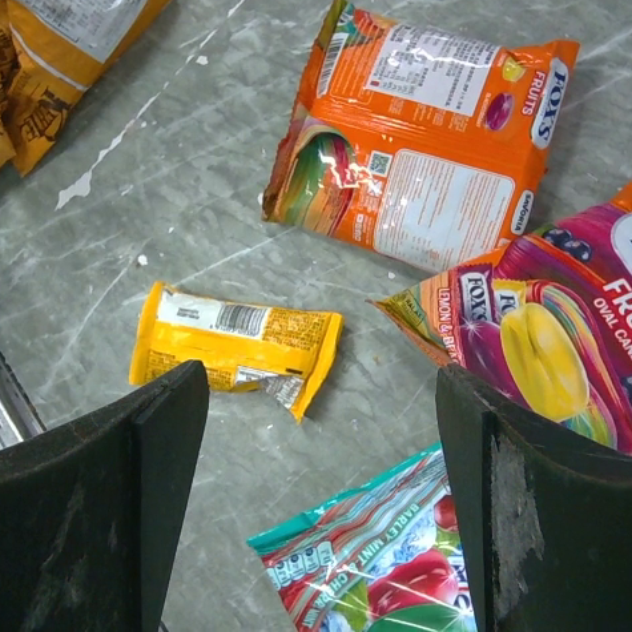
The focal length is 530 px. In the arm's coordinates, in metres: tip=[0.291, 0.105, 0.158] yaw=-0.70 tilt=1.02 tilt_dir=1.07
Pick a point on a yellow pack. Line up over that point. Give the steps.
Yellow pack: at (253, 346)
Spot straight below the gripper: (418, 366)
Gap right in the image ≈ -0.090 m
Gap up in the image ≈ 0.012 m
Image right, in the arm's axes = (cos(yaw), sin(yaw)) = (cos(-0.70), sin(-0.70)) = (0.765, -0.644)
Image up, in the arm's axes = (-sin(yaw), cos(yaw)) = (0.644, 0.765)
Move = gap right × image right + gap up × image up = -0.090 × (0.765, -0.644) + 0.012 × (0.644, 0.765) = (-0.061, 0.067) m
Goal = tip + move = (0.291, 0.105) + (-0.061, 0.067) = (0.230, 0.172) m
Distance to move = √((-0.061)² + 0.067²) = 0.091 m
Lined up to begin with (within 0.02 m)? 0.091 ≥ 0.02, so no
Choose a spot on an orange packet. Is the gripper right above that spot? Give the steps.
Orange packet: at (413, 158)
Spot straight below the gripper: (418, 366)
Gap right in the image ≈ 0.005 m
Gap up in the image ≈ 0.107 m
Image right, in the arm's axes = (cos(yaw), sin(yaw)) = (cos(-0.70), sin(-0.70)) = (0.765, -0.644)
Image up, in the arm's axes = (-sin(yaw), cos(yaw)) = (0.644, 0.765)
Move = gap right × image right + gap up × image up = 0.005 × (0.765, -0.644) + 0.107 × (0.644, 0.765) = (0.073, 0.079) m
Goal = tip + move = (0.291, 0.105) + (0.073, 0.079) = (0.364, 0.184) m
Distance to move = √(0.073² + 0.079²) = 0.108 m
Lined up (within 0.02 m)? 0.108 ≥ 0.02, so no
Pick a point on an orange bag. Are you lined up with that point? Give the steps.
Orange bag: at (1, 65)
Spot straight below the gripper: (418, 366)
Gap right in the image ≈ -0.273 m
Gap up in the image ≈ 0.203 m
Image right, in the arm's axes = (cos(yaw), sin(yaw)) = (cos(-0.70), sin(-0.70)) = (0.765, -0.644)
Image up, in the arm's axes = (-sin(yaw), cos(yaw)) = (0.644, 0.765)
Move = gap right × image right + gap up × image up = -0.273 × (0.765, -0.644) + 0.203 × (0.644, 0.765) = (-0.078, 0.331) m
Goal = tip + move = (0.291, 0.105) + (-0.078, 0.331) = (0.213, 0.436) m
Distance to move = √((-0.078)² + 0.331²) = 0.340 m
Lined up (within 0.02 m)? 0.340 ≥ 0.02, so no
